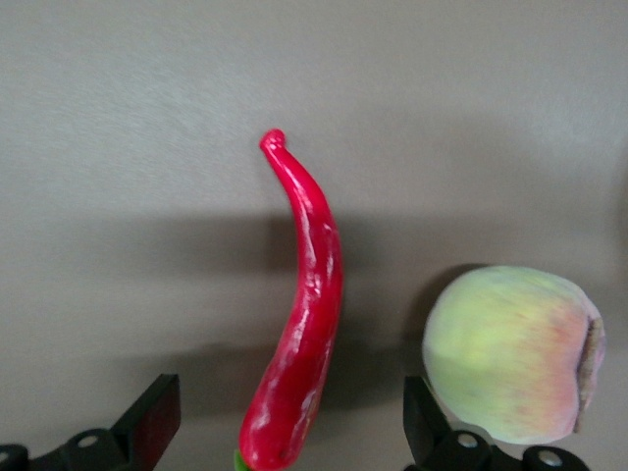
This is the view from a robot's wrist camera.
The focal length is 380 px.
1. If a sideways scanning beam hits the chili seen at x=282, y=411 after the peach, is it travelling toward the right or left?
left
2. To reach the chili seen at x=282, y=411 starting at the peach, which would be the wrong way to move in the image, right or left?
right
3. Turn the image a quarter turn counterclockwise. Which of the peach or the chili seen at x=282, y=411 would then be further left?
the peach
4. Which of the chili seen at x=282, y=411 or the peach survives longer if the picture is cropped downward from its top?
the chili
